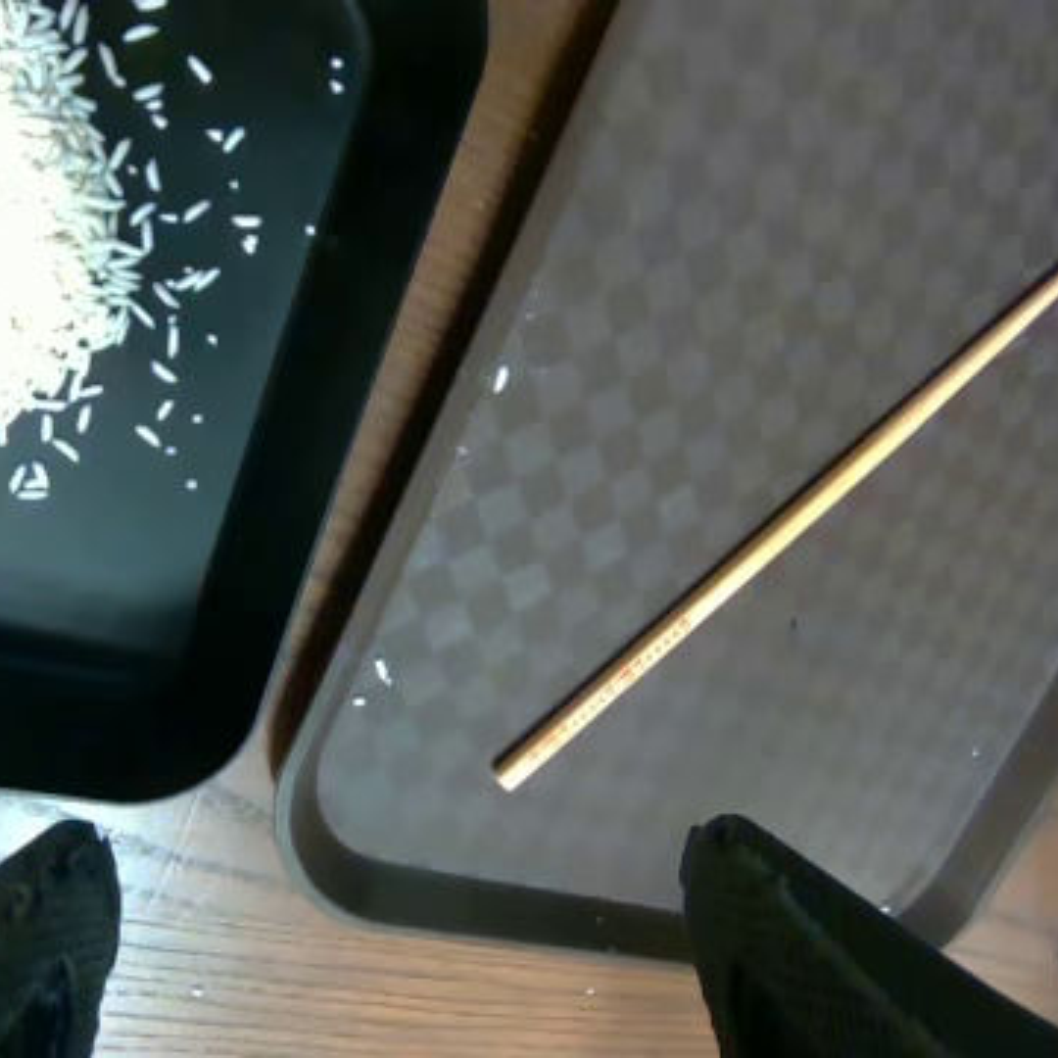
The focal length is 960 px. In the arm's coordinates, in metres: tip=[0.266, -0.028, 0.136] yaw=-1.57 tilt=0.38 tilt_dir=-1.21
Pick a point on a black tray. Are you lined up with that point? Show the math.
Black tray: pixel (48, 665)
Going straight down, the gripper lands at: (173, 485)
Gap right in the image ≈ -0.033 m
Gap up in the image ≈ -0.043 m
Image right, in the arm's axes = (cos(yaw), sin(yaw)) = (cos(-1.57), sin(-1.57)) = (0.001, -1.000)
Image up, in the arm's axes = (-sin(yaw), cos(yaw)) = (1.000, 0.001)
Move = gap right × image right + gap up × image up = -0.033 × (0.001, -1.000) + (-0.043) × (1.000, 0.001) = (-0.043, 0.033) m
Target = tip + move = (0.266, -0.028) + (-0.043, 0.033) = (0.223, 0.005) m
Distance to move = √((-0.043)² + 0.033²) = 0.054 m
Lined up (within 0.02 m)? 0.054 ≥ 0.02, so no
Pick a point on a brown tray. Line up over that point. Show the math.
Brown tray: pixel (839, 163)
Going straight down, the gripper lands at: (173, 485)
Gap right in the image ≈ 0.181 m
Gap up in the image ≈ 0.075 m
Image right, in the arm's axes = (cos(yaw), sin(yaw)) = (cos(-1.57), sin(-1.57)) = (0.001, -1.000)
Image up, in the arm's axes = (-sin(yaw), cos(yaw)) = (1.000, 0.001)
Move = gap right × image right + gap up × image up = 0.181 × (0.001, -1.000) + 0.075 × (1.000, 0.001) = (0.075, -0.181) m
Target = tip + move = (0.266, -0.028) + (0.075, -0.181) = (0.341, -0.209) m
Distance to move = √(0.075² + (-0.181)²) = 0.196 m
Already lined up (within 0.02 m)? 0.196 ≥ 0.02, so no
